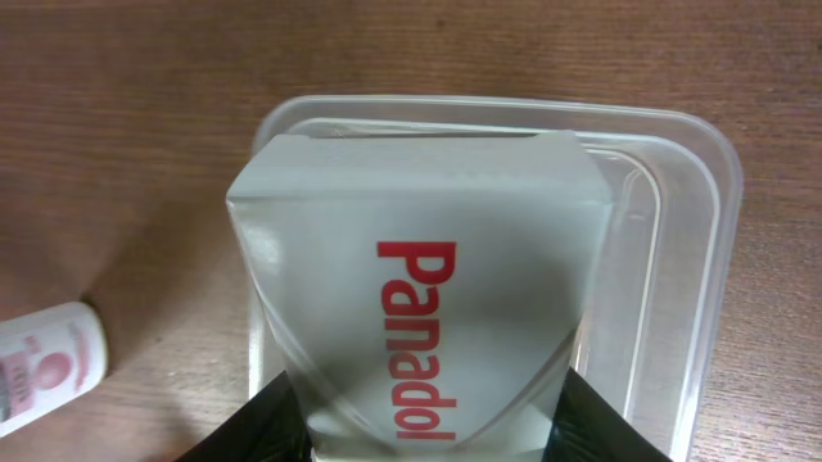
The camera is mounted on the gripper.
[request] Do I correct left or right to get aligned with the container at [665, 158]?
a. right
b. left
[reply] a
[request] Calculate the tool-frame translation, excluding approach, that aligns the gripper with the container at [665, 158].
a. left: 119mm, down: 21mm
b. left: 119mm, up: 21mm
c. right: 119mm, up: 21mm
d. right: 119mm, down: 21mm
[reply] c
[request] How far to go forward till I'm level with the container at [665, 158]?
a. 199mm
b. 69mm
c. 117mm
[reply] c
